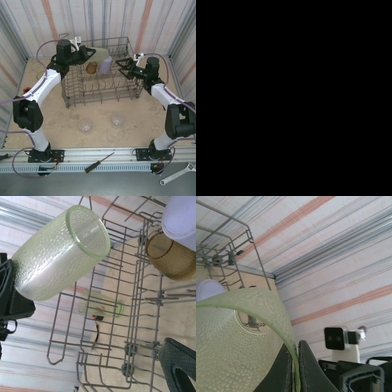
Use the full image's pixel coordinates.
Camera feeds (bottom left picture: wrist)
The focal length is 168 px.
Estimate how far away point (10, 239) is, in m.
0.764
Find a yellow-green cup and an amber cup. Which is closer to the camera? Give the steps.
Yellow-green cup: at (59, 251), depth ≈ 16.0 cm
Amber cup: at (174, 260), depth ≈ 26.6 cm
Comparison: 16.0 < 26.6
Closer to the camera: yellow-green cup
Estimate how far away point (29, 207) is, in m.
0.708
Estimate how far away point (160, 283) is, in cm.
38.6
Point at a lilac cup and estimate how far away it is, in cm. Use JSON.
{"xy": [191, 217], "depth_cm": 16.5}
